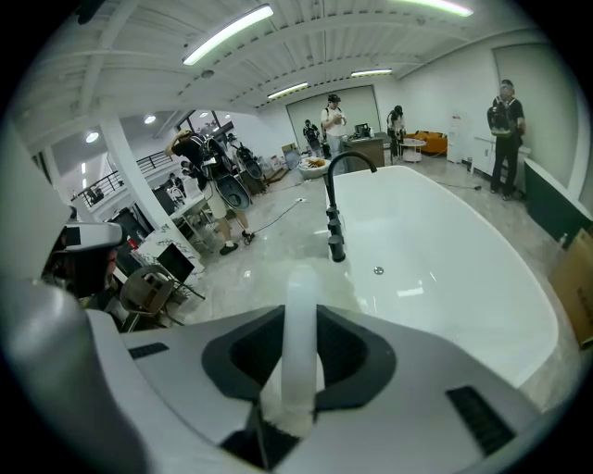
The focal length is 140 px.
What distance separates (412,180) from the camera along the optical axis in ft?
2.733

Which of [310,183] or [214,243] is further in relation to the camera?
[310,183]

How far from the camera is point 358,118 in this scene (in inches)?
156.75

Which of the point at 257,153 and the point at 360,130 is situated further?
the point at 257,153

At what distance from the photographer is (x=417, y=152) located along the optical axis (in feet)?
7.815

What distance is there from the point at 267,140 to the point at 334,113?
13.130 ft

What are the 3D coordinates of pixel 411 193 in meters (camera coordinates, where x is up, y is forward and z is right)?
(0.346, 0.865, 0.848)

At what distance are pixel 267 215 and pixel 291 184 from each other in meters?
1.495

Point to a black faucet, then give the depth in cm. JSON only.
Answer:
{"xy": [332, 190], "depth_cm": 61.2}

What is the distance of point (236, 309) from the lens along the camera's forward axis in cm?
107.6

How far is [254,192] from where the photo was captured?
3683 mm

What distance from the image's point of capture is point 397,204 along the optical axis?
1.089 m

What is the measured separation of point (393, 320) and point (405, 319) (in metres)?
0.065

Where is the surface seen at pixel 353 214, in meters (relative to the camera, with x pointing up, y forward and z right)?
(0.227, 1.246, 0.501)

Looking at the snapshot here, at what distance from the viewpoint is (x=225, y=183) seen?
1439 mm

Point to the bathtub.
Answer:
[444, 269]

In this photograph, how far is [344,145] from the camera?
218.2 cm

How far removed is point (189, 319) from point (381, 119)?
7.105m

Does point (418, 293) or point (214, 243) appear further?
point (214, 243)
